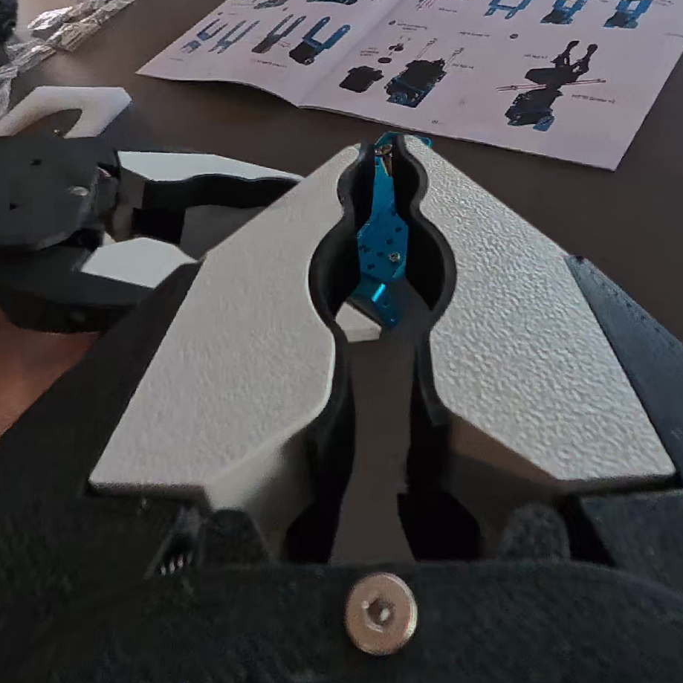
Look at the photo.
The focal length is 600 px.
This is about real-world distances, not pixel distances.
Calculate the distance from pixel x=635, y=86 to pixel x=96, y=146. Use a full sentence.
Measured point to point, pixel x=635, y=86 and pixel x=96, y=146 are 0.258 m apart.

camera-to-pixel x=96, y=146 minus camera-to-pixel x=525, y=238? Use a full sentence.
Pixel x=96, y=146 is farther from the camera than pixel x=525, y=238 by 0.151 m.

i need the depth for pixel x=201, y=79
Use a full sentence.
The estimated depth of pixel x=201, y=79 from the camera is 0.439 m.

